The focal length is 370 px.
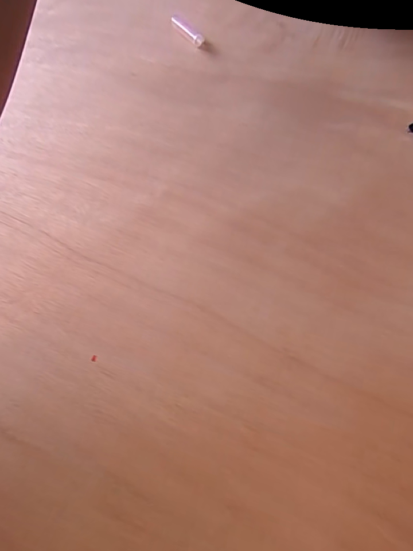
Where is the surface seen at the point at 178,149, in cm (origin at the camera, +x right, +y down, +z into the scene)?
(-2.4, -10.4, 30.9)

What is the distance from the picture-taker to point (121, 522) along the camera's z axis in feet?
0.599

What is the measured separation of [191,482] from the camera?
190 millimetres

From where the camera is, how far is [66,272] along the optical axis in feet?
0.828

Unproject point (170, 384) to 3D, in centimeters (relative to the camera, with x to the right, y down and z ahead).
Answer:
(-2.1, 6.3, 21.5)

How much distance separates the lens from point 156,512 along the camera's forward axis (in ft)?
0.605

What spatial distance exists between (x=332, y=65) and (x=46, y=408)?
1.253 ft

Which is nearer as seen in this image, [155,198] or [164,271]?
[164,271]

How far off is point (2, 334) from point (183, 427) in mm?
127

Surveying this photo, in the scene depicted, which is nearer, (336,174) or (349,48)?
(336,174)

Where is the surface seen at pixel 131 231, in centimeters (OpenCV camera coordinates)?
(-5.4, -3.2, 26.8)

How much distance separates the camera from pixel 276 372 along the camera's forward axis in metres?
0.215

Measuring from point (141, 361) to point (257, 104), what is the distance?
248mm

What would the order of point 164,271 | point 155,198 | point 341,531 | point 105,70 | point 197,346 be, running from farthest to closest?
1. point 105,70
2. point 155,198
3. point 164,271
4. point 197,346
5. point 341,531

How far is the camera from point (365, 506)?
0.596 ft

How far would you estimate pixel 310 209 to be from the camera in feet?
0.898

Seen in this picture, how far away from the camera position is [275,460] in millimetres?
193

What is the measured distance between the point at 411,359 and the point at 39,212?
0.270m

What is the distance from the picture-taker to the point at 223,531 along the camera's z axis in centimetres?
17.9

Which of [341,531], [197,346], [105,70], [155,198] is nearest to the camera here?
[341,531]

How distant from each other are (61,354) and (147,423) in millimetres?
68

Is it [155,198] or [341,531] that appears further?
[155,198]

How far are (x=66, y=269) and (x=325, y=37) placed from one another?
355 millimetres
